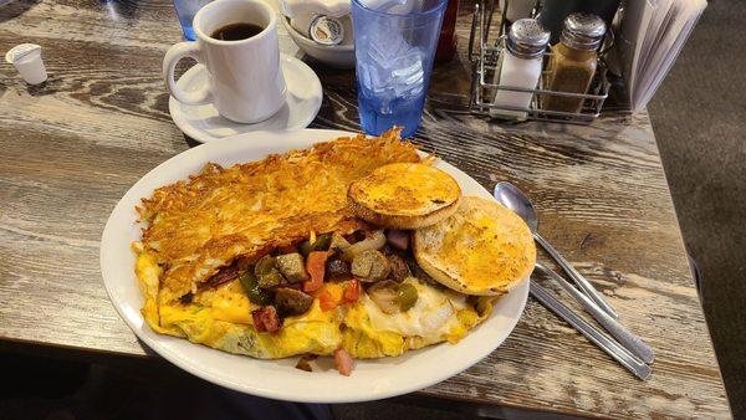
### Which of the white saucer and the white plate at (284,372) is at the greater distance from the camera?
the white saucer

### Which of the surface at (465,144) and the omelette is at the greater distance from the camera?
the surface at (465,144)

### Which of the metal spoon at (532,223) and the surface at (425,359) is at the greater distance from the camera?
the metal spoon at (532,223)

### Which of the surface at (223,82) and the surface at (379,216) is at the greater distance from the camera?
the surface at (223,82)

### Is the toasted english muffin half at (476,249) nearer than 900 mm to the camera or not?
yes

### how far between the surface at (379,216) and the white plate at (284,372)
[mm]
132 mm

### Tell me how far it is between the omelette at (291,260) and the toasted english muffin half at (476,249). [mm]
138 mm

### I'd like to know the distance between the white saucer at (224,127) and the metal spoon at (532,223). [mm]
295 mm

